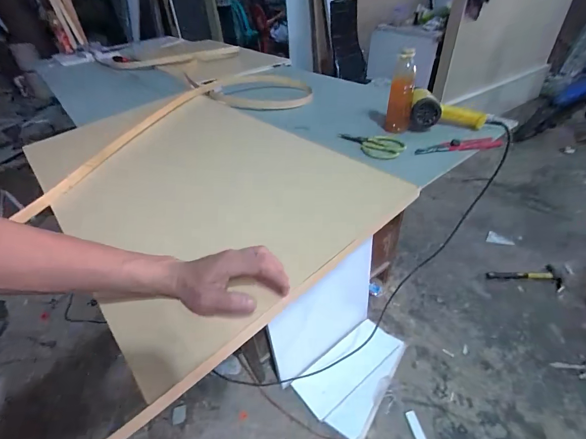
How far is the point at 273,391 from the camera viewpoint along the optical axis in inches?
43.18

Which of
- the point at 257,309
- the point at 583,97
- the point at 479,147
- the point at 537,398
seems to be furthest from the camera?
the point at 583,97

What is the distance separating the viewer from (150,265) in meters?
0.37

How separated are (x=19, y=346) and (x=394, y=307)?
1654mm

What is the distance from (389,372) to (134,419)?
101.3 cm

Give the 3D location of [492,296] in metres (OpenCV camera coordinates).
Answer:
(0.897, 0.350, 1.380)

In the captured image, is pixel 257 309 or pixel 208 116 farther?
pixel 208 116

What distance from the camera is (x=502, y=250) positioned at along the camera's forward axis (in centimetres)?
160.2

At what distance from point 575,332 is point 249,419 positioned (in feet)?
4.32

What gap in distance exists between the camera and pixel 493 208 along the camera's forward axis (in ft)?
5.86

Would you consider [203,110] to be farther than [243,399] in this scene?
No

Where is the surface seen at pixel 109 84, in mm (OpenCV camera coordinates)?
(-1009, -743, 1700)

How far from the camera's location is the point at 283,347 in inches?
41.37

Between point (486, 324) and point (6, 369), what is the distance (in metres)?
2.00

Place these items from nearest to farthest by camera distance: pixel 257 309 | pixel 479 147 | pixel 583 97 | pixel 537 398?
pixel 257 309 → pixel 479 147 → pixel 537 398 → pixel 583 97

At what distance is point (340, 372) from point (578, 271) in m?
1.26

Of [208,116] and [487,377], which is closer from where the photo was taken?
[208,116]

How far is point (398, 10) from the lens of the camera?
235.7 centimetres

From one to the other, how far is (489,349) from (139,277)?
1.34m

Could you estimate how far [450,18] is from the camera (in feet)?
7.22

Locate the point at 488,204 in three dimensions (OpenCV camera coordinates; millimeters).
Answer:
(1143, -89, 1805)

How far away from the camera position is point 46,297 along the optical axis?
5.022 feet

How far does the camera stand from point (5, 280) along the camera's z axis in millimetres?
308
